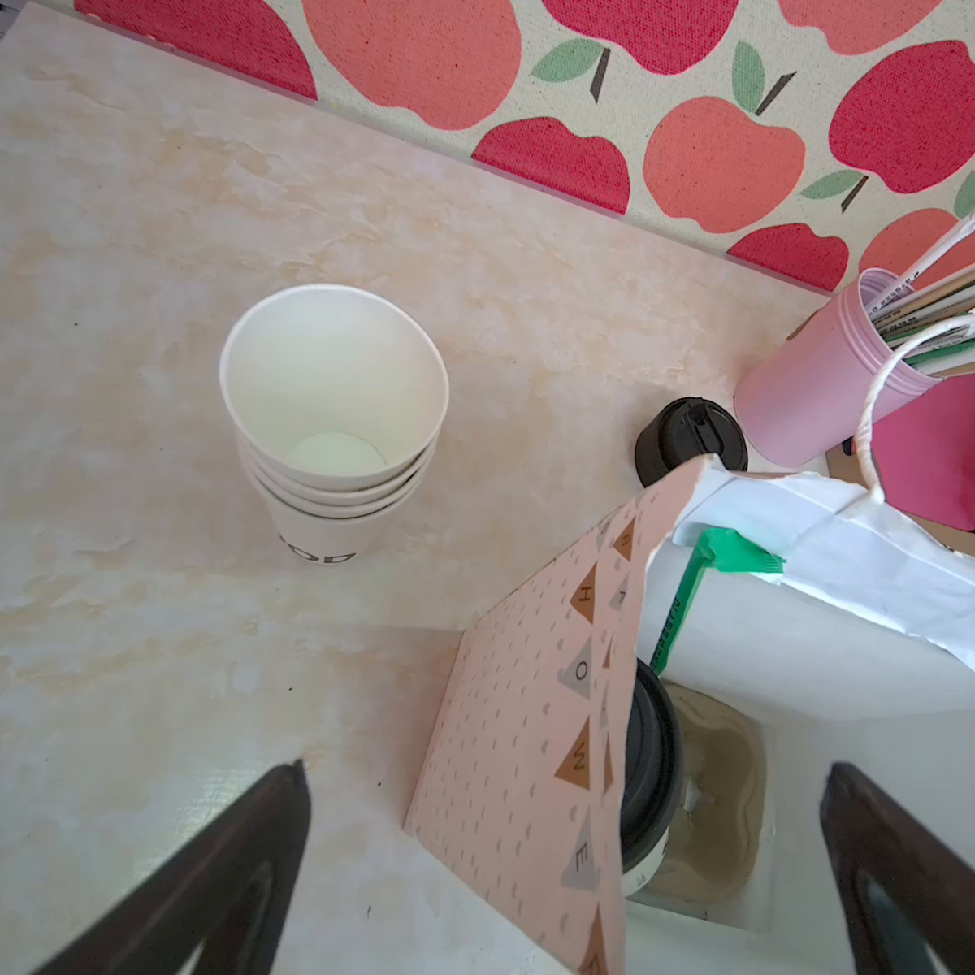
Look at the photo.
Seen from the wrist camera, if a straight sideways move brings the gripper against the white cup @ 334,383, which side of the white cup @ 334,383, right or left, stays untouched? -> left
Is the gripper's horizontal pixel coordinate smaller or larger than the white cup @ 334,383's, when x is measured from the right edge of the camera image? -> smaller
